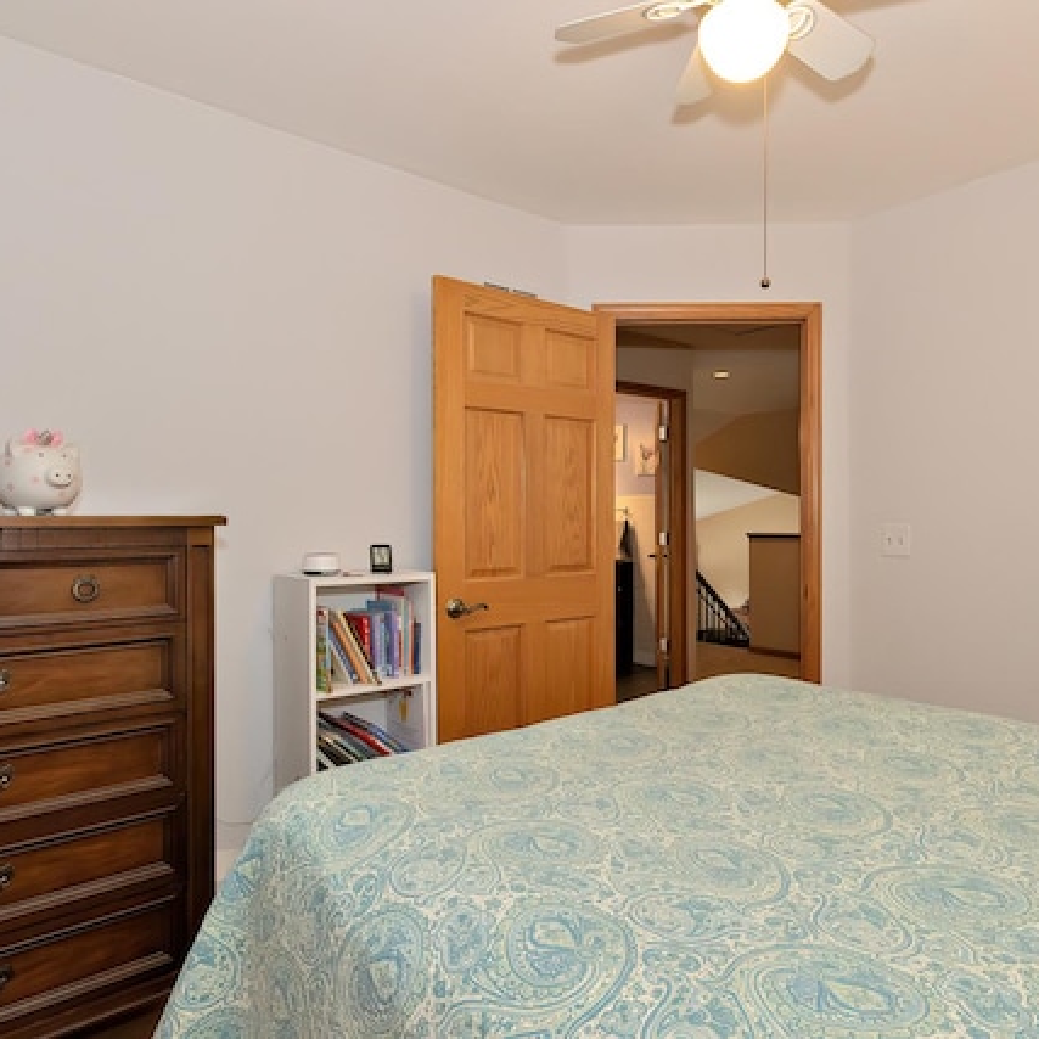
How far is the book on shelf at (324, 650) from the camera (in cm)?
247.1
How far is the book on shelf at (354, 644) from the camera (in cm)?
251.0
